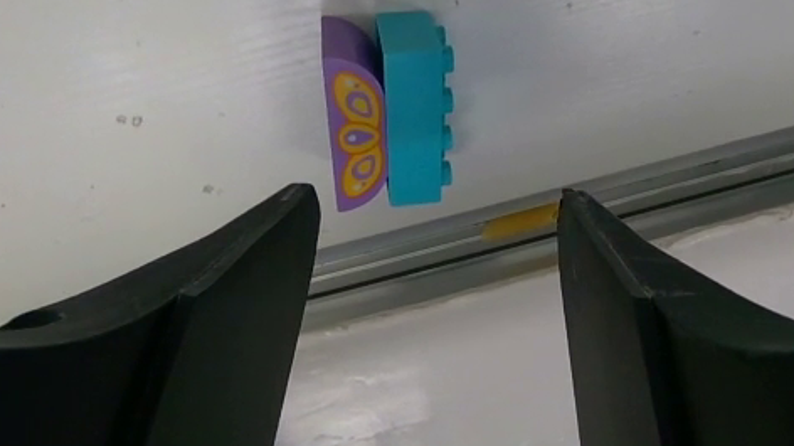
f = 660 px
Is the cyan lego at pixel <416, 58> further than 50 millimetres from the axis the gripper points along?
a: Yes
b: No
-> b
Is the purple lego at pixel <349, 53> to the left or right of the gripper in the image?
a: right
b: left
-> b
